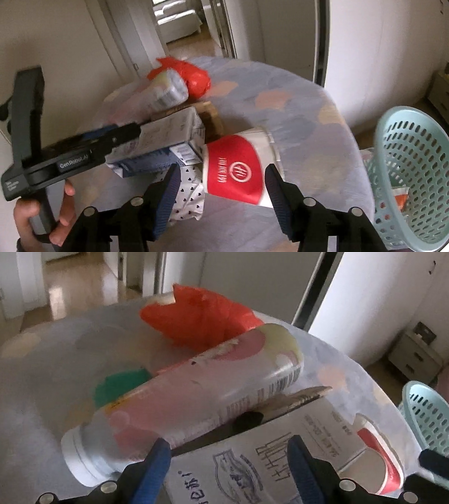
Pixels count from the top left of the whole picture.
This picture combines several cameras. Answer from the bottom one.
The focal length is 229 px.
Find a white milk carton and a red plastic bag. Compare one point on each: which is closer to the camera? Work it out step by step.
White milk carton: pixel (253, 473), depth ≈ 11.8 cm
Red plastic bag: pixel (200, 317), depth ≈ 20.0 cm
Depths: 11.8 < 20.0
Closer: white milk carton
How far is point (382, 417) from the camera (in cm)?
22.1
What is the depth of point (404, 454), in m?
0.190
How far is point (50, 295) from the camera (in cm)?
156.3
